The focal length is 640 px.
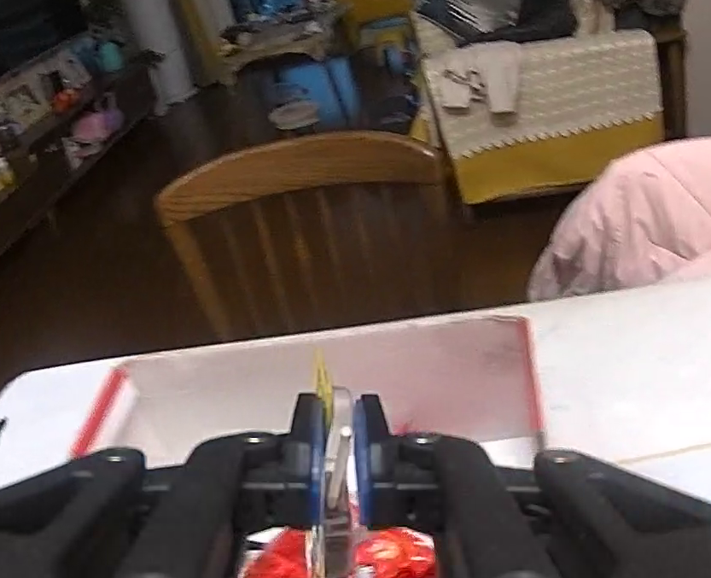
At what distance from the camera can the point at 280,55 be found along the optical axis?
10.549ft

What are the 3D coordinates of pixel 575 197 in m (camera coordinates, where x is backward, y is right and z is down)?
(-2.003, 0.730, -0.297)

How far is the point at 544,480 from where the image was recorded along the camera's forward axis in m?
0.086

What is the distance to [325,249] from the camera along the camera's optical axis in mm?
1029

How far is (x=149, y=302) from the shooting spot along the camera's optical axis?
2.225m

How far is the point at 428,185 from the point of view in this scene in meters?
0.887

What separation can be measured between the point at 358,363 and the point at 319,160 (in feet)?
1.924

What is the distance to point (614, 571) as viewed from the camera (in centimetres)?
5.9

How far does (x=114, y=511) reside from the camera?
0.254 ft

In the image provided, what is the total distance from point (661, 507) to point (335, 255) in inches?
37.77

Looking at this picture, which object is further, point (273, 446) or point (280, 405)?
point (280, 405)

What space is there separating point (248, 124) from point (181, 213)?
284.6 cm

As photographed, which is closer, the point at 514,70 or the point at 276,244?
the point at 276,244

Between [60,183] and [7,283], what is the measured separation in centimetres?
71.8

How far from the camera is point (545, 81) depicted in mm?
1716

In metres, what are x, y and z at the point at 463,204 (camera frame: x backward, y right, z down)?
(-2.017, 0.349, -0.270)

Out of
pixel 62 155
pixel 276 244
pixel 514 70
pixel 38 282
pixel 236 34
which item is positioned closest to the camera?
pixel 276 244

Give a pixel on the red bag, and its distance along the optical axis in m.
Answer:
[396,557], 0.314 m
